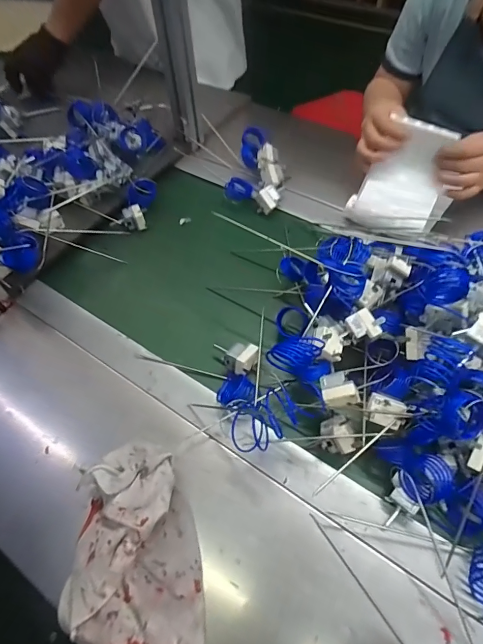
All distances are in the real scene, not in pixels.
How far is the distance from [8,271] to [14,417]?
8.90 inches

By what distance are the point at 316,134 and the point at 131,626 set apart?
3.964ft

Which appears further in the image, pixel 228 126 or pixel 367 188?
pixel 228 126

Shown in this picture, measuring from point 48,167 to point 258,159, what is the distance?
36.9 cm

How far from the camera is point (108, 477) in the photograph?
1.402ft

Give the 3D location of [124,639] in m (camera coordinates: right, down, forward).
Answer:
(-0.107, 0.291, 0.366)

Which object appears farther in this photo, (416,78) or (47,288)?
(416,78)

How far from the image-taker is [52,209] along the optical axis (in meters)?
0.643

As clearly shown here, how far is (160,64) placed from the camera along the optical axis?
2.218 feet

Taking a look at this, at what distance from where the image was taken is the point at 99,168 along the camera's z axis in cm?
68.5

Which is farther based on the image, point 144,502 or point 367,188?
point 367,188

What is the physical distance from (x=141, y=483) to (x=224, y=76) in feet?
3.212

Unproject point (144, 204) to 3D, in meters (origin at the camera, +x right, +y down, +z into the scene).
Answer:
(-0.171, -0.207, 0.701)

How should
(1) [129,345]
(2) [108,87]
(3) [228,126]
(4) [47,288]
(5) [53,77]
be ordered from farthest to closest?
(2) [108,87] → (5) [53,77] → (3) [228,126] → (4) [47,288] → (1) [129,345]

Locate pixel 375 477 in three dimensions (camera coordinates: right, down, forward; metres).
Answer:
(0.157, 0.182, 0.467)

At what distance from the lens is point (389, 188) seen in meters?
0.627

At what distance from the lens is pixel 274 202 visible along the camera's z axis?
67.8 centimetres

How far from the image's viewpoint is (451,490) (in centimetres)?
41.1

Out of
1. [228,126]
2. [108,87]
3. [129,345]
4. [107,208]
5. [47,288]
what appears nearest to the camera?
[129,345]

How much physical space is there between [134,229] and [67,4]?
561 mm

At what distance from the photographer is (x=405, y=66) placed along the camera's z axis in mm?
732

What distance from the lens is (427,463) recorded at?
16.46 inches

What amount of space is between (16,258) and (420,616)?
0.648 m
